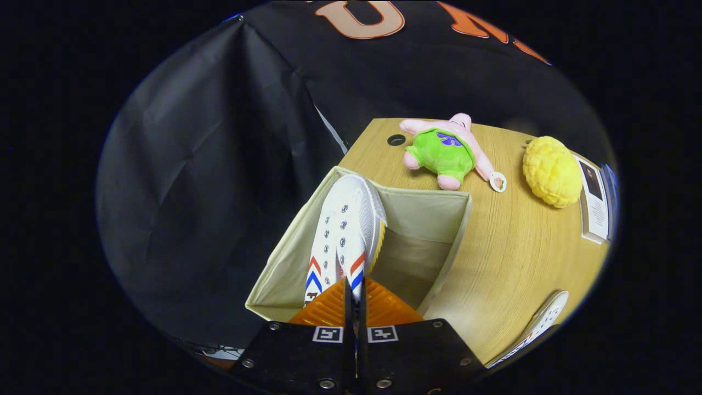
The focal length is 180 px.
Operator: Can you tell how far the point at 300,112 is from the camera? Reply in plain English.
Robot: Around 680 mm.
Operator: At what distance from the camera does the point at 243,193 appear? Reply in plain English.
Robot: I'd estimate 609 mm.
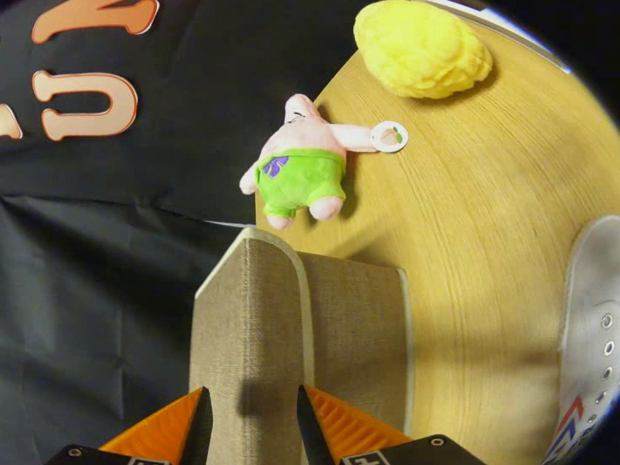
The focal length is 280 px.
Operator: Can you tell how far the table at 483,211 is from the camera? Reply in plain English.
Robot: Around 227 mm.
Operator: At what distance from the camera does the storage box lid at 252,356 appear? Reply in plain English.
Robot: I'd estimate 144 mm.
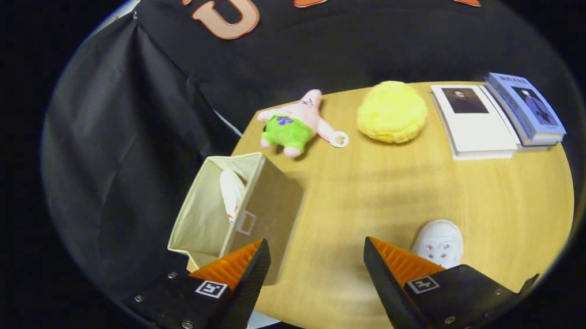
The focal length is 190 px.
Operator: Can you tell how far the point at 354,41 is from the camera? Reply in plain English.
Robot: Around 476 mm.
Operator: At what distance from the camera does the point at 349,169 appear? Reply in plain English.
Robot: I'd estimate 435 mm.
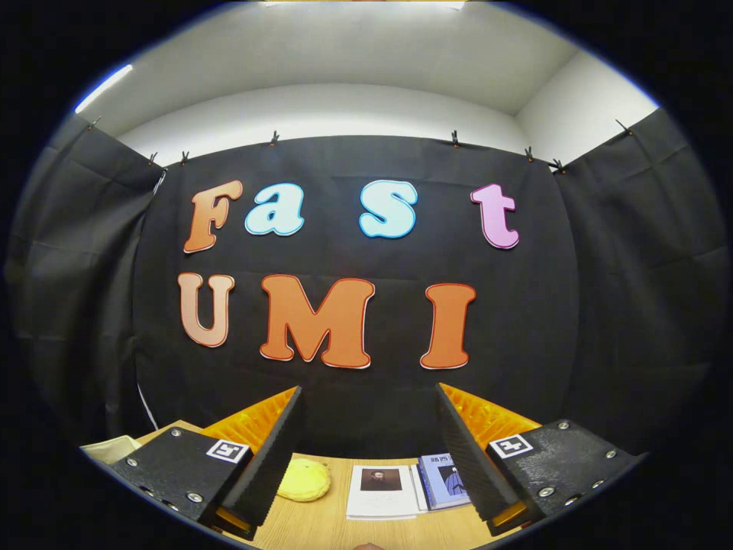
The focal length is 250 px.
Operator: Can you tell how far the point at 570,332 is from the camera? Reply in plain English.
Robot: Around 701 mm.
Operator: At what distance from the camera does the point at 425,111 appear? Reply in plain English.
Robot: I'd estimate 1502 mm.
